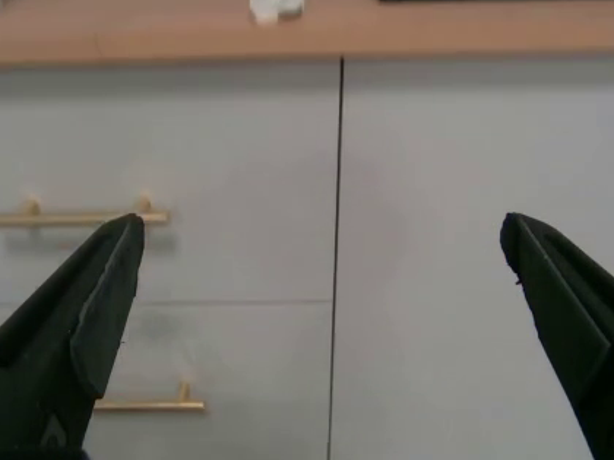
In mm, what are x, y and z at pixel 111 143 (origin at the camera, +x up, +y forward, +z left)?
(61, 332, 138)

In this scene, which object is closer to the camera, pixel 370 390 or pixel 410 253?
pixel 410 253

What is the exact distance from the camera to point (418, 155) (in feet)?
1.127

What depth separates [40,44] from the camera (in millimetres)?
285

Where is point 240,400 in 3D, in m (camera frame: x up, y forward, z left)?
(-0.189, 0.519, 0.073)

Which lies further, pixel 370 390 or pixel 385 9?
pixel 370 390

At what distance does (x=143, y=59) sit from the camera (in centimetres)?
28.8

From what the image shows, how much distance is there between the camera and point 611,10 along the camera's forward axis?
0.335 meters

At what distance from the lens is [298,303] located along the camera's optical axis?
1.421 feet

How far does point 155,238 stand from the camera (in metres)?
0.386

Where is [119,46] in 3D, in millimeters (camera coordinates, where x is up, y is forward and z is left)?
(112, 287, 114)

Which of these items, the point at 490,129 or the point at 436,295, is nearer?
the point at 490,129

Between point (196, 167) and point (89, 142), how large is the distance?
0.248 feet

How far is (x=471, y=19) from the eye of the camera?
0.315 meters

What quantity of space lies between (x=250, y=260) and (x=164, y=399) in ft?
0.729

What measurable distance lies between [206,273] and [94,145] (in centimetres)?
14.0

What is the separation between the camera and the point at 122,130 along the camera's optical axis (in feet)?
1.069

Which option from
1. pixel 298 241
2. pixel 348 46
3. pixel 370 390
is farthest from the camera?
pixel 370 390

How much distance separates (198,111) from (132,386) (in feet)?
1.066

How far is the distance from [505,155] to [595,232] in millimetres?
123

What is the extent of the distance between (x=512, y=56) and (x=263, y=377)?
1.216 feet

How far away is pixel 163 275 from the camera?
0.410 metres

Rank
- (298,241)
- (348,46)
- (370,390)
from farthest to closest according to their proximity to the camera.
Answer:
(370,390)
(298,241)
(348,46)
